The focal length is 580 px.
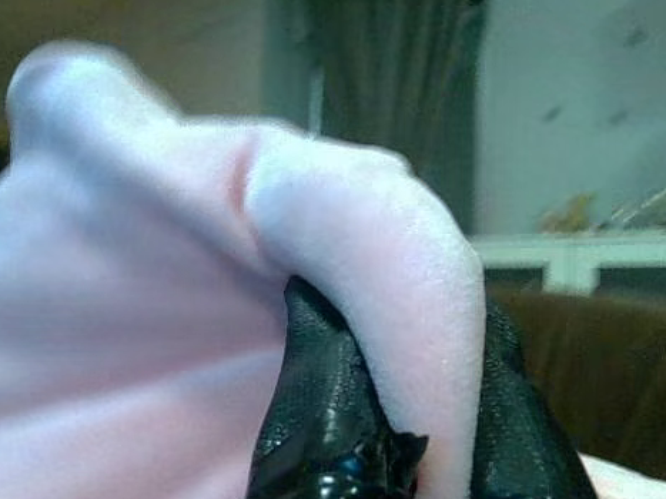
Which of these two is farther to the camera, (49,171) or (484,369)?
(49,171)

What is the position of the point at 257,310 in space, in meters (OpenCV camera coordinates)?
(-0.014, 0.011, 0.106)

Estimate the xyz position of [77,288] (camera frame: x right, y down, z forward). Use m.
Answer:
(-0.052, 0.008, 0.120)

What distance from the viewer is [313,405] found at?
61 millimetres

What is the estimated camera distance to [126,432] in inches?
4.25

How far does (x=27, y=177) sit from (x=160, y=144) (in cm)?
3.6

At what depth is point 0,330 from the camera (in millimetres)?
124

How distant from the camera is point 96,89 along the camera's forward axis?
12.2 centimetres

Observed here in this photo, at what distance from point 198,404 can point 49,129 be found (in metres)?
0.065

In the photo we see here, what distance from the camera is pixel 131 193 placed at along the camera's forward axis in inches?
4.52

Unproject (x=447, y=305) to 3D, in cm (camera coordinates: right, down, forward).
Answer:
(1.2, 0.6, 6.3)

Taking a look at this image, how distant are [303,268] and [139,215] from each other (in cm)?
4.8

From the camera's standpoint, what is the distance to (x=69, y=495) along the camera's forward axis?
104 mm

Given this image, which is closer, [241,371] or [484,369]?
[484,369]

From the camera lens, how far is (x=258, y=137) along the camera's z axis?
10.2cm

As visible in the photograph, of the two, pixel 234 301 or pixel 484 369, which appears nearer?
pixel 484 369

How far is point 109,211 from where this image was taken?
0.393 ft

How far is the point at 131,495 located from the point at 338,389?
62 mm

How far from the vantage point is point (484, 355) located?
6.5 cm

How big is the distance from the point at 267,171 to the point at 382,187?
0.026m
